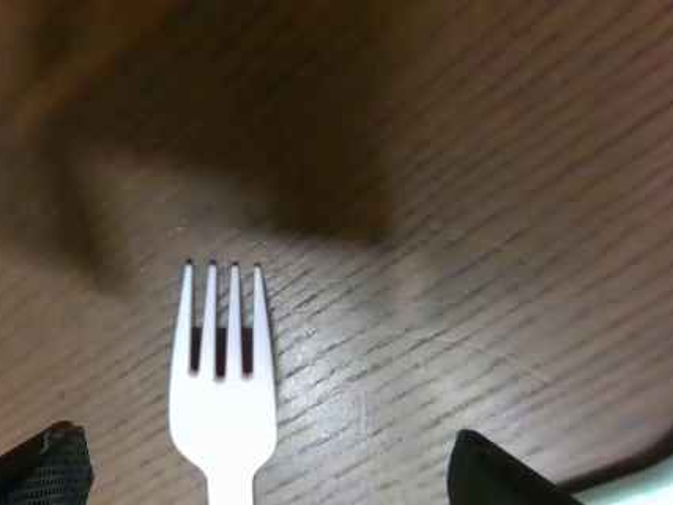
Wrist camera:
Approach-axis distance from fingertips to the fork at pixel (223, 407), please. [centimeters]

2.4 centimeters.

